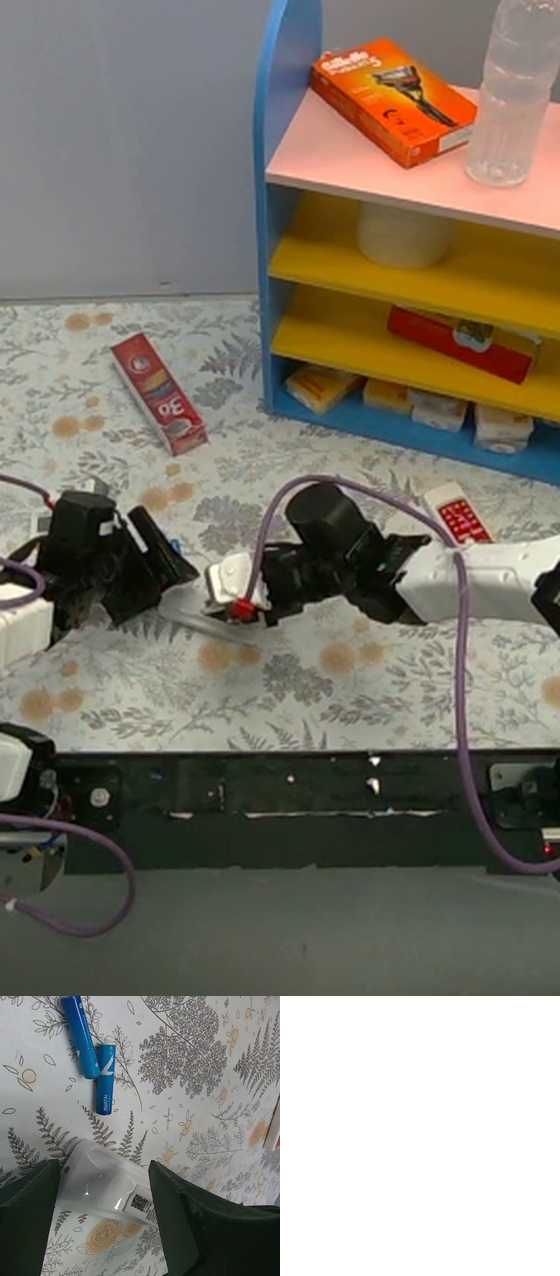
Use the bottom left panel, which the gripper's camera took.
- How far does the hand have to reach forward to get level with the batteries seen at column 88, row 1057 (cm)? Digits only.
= 3.4
